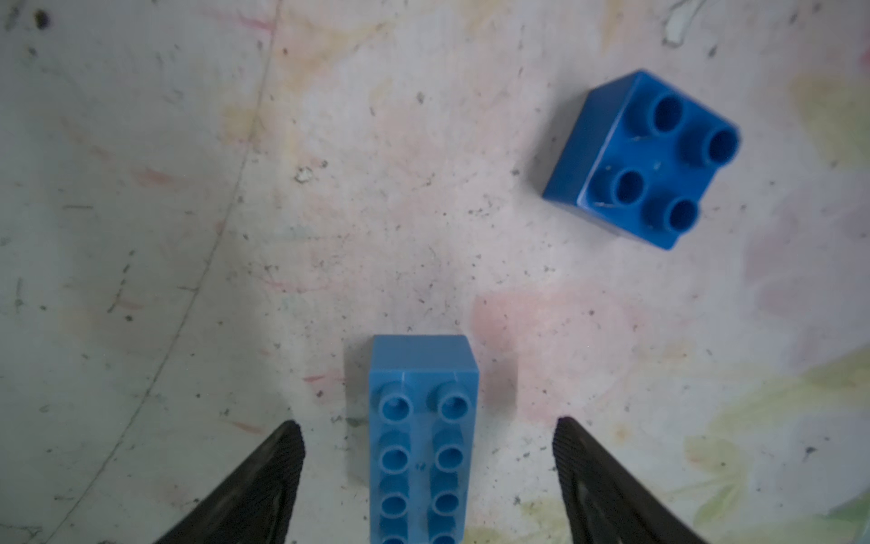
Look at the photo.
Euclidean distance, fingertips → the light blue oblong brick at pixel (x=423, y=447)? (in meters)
0.004
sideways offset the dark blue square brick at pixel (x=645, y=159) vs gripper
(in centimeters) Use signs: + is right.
+5.3
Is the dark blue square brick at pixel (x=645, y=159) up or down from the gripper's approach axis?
up
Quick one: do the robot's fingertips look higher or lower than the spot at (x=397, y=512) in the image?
higher
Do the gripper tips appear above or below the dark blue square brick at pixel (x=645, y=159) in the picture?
below
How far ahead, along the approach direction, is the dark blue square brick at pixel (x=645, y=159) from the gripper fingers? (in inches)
0.6
